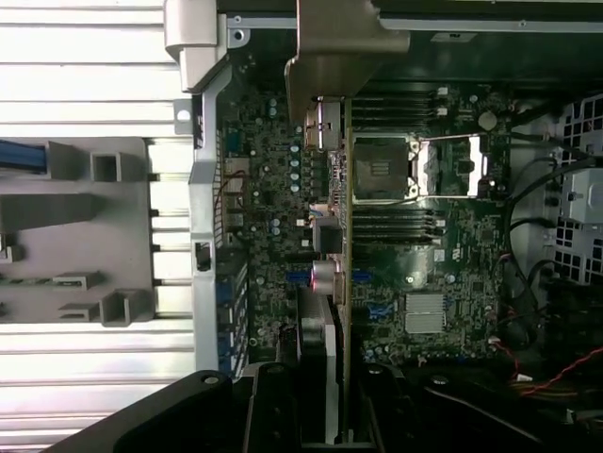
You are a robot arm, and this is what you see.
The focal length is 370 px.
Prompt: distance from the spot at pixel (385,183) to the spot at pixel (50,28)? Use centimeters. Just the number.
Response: 39.6

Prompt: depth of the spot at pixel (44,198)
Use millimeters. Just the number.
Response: 328

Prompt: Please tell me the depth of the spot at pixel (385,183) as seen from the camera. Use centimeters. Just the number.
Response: 39.7

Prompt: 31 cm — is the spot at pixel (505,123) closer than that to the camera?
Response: no

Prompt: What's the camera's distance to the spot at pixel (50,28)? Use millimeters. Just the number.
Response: 393

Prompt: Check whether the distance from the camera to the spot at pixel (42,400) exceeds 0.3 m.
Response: yes

